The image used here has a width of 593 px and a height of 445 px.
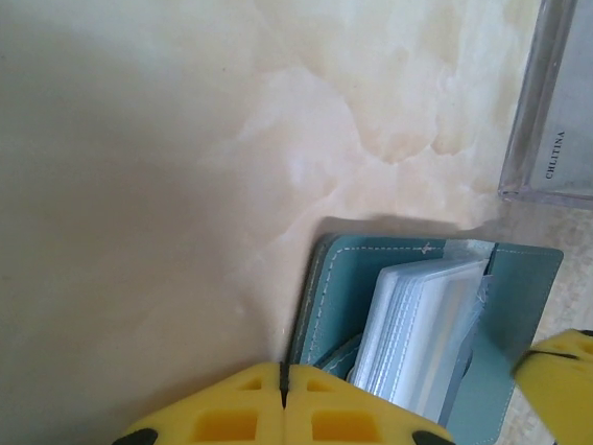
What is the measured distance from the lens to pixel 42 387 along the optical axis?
0.194ft

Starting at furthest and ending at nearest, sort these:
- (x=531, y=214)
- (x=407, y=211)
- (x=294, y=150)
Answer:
(x=531, y=214) > (x=407, y=211) > (x=294, y=150)

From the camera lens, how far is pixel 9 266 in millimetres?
52

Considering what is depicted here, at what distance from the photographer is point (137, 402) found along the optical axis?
0.237 feet

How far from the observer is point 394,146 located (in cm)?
10.8

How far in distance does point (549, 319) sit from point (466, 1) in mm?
297

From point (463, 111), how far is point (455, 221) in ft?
0.129

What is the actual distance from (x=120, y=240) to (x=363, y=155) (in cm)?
6.0

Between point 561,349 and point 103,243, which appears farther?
point 561,349

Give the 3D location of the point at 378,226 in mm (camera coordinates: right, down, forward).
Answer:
(22, 1, 113)

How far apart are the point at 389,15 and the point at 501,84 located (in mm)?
71

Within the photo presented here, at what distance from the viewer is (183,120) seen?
6.5 centimetres

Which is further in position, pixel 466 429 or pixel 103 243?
pixel 466 429

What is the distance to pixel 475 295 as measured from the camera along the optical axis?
0.459 ft

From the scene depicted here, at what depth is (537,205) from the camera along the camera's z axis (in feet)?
0.701

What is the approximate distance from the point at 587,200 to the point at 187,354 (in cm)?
16.4

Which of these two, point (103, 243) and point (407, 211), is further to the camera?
point (407, 211)

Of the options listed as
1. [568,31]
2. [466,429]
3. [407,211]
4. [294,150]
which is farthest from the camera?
[466,429]

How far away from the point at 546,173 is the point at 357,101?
0.110 meters

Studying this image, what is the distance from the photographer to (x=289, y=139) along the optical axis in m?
0.082

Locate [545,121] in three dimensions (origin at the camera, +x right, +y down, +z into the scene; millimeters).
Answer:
(93, -38, 158)

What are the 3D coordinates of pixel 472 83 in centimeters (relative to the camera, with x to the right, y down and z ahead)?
(5.4, -4.3, 12.9)

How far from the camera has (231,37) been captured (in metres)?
0.067
